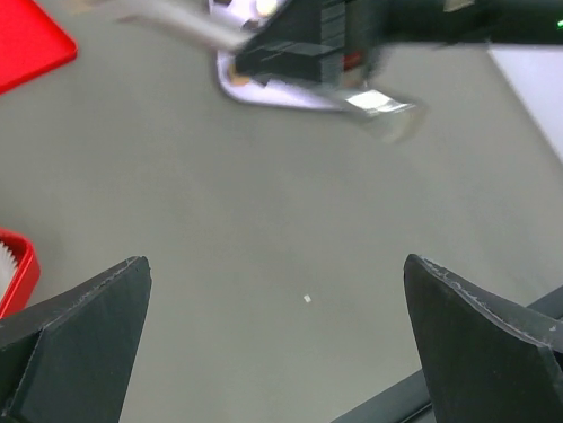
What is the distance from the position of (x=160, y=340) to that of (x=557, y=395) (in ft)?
1.248

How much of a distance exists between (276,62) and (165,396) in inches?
11.71

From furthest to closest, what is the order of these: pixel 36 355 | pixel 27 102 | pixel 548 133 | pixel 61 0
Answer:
pixel 548 133
pixel 61 0
pixel 27 102
pixel 36 355

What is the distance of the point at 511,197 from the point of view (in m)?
0.666

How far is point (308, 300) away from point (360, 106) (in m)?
0.254

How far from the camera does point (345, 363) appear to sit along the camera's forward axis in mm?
462

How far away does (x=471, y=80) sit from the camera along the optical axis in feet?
2.476

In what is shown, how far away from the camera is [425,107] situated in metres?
0.679

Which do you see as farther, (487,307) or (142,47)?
(142,47)

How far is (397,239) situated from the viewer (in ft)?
1.816

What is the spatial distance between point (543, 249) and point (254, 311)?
1.501 feet

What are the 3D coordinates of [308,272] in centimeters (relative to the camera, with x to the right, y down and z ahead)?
(3.0, 6.7, 48.8)

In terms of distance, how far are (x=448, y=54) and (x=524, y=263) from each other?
1.230ft

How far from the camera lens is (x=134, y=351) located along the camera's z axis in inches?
5.30

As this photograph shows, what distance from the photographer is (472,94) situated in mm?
739

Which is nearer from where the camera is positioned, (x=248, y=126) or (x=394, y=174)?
(x=248, y=126)

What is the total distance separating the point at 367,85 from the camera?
26.9 centimetres

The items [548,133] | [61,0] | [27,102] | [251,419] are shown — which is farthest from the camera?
[548,133]

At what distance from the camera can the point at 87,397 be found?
10.1 cm

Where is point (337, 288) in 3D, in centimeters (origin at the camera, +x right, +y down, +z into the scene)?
(6.3, 8.6, 49.4)

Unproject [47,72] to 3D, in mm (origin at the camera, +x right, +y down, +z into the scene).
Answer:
(-255, -151, 471)

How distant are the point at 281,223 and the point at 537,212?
429 millimetres
